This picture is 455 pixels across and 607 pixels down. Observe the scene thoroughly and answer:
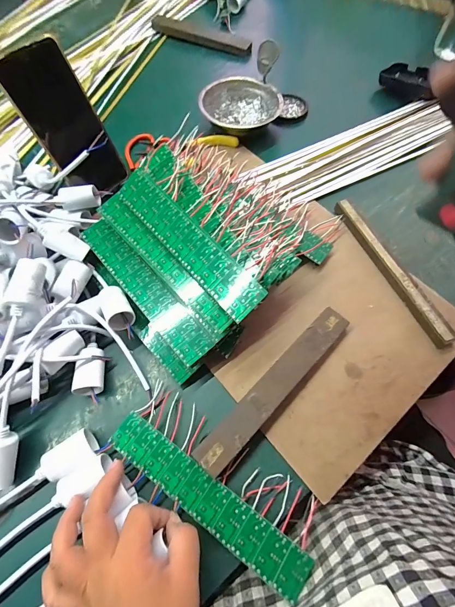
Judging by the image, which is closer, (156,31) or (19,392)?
(19,392)

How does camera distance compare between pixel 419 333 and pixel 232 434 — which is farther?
pixel 419 333

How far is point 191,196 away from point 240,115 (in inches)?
9.55

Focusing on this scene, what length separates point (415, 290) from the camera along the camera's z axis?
0.353m

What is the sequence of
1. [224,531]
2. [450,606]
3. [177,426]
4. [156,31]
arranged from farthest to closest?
[156,31] → [177,426] → [224,531] → [450,606]

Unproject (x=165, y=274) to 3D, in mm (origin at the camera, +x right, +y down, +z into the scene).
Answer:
(-63, -29, 313)

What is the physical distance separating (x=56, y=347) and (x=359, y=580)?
0.306 metres

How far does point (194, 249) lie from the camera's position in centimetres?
30.1

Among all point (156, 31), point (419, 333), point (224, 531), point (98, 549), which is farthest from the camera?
point (156, 31)

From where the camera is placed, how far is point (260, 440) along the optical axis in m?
0.306

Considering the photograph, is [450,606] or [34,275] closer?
[450,606]

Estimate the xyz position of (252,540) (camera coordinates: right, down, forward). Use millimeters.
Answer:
(21, 199, 261)

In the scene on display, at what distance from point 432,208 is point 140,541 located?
322 millimetres

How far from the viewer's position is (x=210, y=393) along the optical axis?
0.328 meters

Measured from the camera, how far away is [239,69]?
1.925 ft

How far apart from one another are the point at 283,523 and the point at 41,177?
0.487 meters

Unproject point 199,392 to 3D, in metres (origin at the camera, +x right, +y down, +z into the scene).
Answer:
(-0.029, 0.094, 0.327)

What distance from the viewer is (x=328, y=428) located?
0.306 meters

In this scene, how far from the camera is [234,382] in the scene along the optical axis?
12.96 inches

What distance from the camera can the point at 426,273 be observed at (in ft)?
1.275

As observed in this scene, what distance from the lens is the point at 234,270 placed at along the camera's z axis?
0.284 m

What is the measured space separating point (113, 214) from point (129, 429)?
22.6 cm

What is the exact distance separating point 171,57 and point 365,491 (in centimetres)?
74.5
